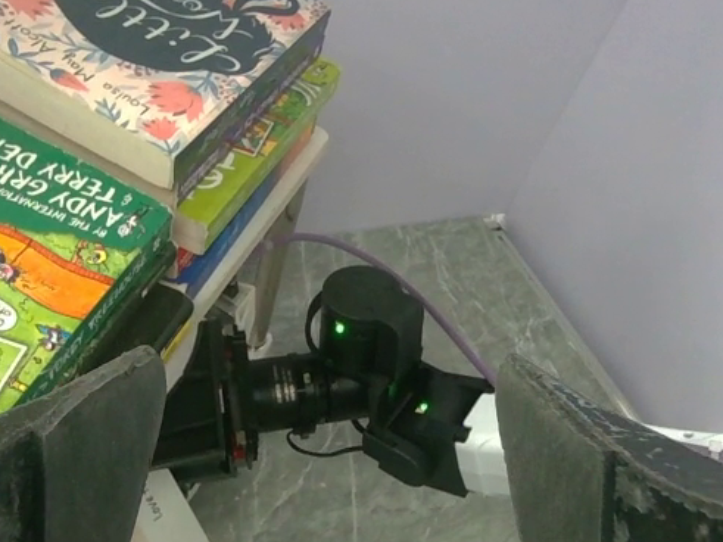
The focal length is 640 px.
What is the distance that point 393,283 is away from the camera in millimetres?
454

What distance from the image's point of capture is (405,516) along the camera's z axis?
2.256ft

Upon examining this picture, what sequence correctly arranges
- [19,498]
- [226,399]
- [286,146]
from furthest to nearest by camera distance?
[226,399] → [286,146] → [19,498]

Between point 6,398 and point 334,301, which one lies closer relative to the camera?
point 6,398

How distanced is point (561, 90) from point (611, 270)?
270 millimetres

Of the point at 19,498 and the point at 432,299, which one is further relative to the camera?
the point at 432,299

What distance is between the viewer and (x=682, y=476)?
77mm

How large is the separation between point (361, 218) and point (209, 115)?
0.651m

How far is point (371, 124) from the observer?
828 mm

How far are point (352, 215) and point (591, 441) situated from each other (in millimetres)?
870

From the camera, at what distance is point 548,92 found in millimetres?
919

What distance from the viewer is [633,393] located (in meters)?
0.920

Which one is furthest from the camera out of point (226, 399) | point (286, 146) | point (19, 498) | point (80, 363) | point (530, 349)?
point (530, 349)

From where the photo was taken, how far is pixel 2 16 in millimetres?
296

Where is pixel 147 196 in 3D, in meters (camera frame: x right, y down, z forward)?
(-0.101, -0.035, 0.300)

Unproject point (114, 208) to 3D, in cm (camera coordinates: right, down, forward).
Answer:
(-11.3, -2.9, 29.0)

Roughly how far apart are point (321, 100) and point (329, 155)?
0.391m

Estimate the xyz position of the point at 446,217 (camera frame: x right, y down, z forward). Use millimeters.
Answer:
(141, -88, 1053)

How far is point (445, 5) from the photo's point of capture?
2.413 ft

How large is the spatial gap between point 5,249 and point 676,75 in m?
0.794

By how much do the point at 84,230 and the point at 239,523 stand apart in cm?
45.3

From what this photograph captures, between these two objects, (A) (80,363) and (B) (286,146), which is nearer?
(A) (80,363)

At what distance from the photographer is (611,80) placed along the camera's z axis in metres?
0.880
